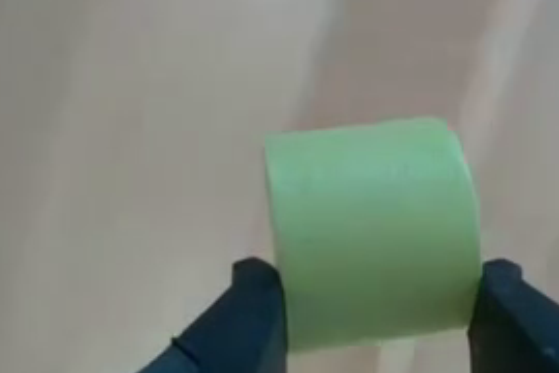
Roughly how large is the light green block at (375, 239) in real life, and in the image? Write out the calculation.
Real size ≈ 3.3 cm
Opposite edges: (363, 126), (387, 336)
Apparent size = √((387 - 363)² + (336 - 126)²) = 211 px
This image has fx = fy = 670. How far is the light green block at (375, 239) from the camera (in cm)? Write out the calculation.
Depth = focal length × real size / apparent size = 670 × 3.3 / 211 = 10.5 cm
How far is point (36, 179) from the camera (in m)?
0.193
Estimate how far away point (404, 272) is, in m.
0.098
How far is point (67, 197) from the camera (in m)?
0.195
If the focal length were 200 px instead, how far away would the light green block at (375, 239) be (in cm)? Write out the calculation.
Depth = focal length × real size / apparent size = 200 × 3.3 / 211 = 3.1 cm
